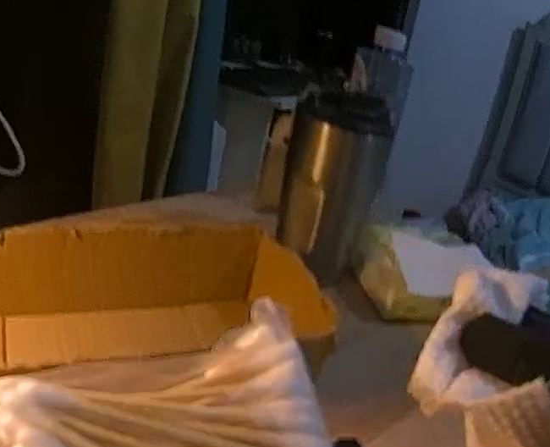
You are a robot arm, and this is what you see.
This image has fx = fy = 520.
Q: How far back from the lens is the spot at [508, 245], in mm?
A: around 1474 millimeters
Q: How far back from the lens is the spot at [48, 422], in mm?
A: around 86 millimeters
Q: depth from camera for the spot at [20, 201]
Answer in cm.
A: around 92.8 centimeters
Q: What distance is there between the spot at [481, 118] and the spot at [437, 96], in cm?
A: around 20.4 centimeters
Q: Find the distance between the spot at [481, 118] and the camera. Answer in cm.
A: around 202.2 centimeters
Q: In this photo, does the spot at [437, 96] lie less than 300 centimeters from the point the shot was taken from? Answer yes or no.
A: yes
